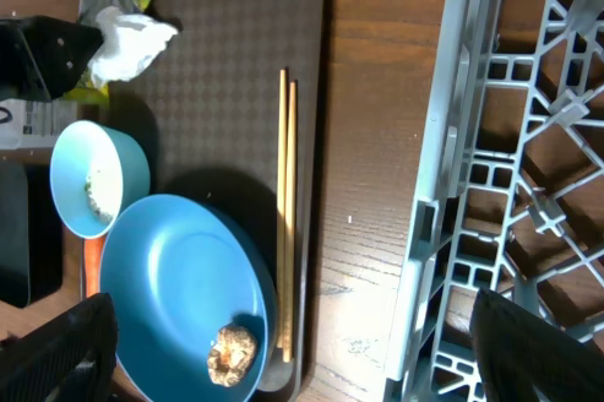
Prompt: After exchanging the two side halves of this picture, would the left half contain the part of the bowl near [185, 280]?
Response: No

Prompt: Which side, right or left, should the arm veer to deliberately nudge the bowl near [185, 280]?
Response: Left

